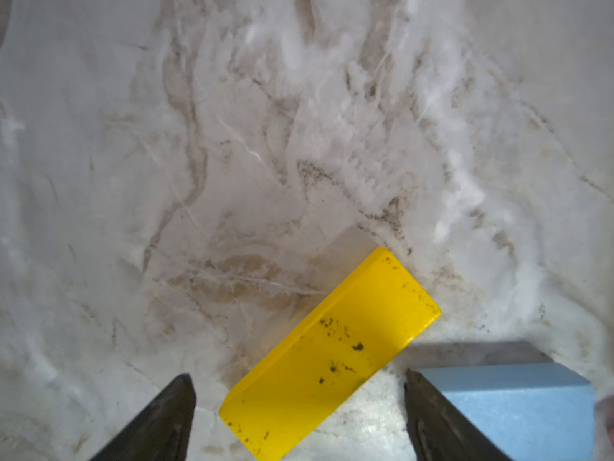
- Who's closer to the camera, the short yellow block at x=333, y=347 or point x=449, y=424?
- Point x=449, y=424 is closer.
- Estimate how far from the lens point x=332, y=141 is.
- Roughly 10.7 cm.
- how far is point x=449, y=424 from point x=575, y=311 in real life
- It's about 8.3 cm.
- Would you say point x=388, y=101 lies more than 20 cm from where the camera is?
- no
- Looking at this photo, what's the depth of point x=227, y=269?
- Its depth is about 11.2 cm.
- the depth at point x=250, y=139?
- Maybe 10.9 cm.
